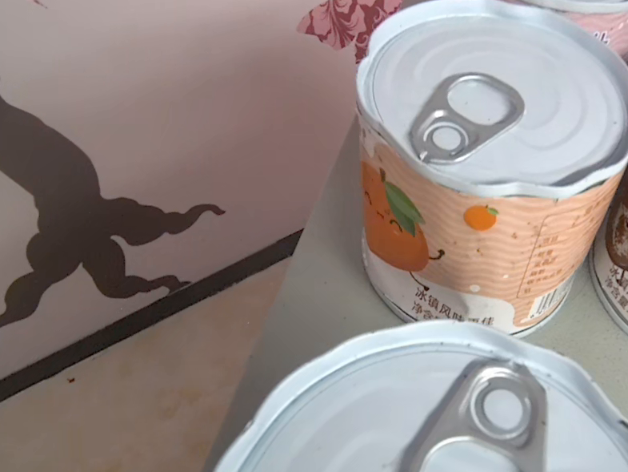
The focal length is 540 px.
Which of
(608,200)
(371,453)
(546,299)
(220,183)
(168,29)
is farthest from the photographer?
(220,183)

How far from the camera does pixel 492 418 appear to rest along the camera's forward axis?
8.3 cm

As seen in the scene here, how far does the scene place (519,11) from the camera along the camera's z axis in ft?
0.519

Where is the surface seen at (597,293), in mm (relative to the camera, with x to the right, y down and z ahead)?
(97, 18, 167)

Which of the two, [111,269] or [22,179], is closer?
[22,179]

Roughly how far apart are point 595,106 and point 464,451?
97mm

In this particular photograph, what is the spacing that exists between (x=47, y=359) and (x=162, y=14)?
1.075 feet

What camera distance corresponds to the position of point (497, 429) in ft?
0.269

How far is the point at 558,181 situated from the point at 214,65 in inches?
17.92

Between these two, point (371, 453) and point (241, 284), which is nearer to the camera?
point (371, 453)

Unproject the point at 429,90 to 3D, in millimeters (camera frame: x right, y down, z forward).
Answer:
(31, -35, 139)

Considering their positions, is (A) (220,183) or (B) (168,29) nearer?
(B) (168,29)

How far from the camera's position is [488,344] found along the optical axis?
9.3 cm

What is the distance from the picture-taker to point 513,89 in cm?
13.4

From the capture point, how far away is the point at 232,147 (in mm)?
593

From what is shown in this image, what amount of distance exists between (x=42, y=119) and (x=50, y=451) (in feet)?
0.858

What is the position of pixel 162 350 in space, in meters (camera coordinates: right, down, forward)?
(-0.140, 0.109, 0.579)

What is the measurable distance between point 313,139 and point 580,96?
1.667 feet

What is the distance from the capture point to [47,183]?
526 millimetres

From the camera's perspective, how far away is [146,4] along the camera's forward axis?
1.570 feet

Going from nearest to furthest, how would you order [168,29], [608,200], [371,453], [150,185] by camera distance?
[371,453] → [608,200] → [168,29] → [150,185]

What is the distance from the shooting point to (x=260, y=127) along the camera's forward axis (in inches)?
23.37
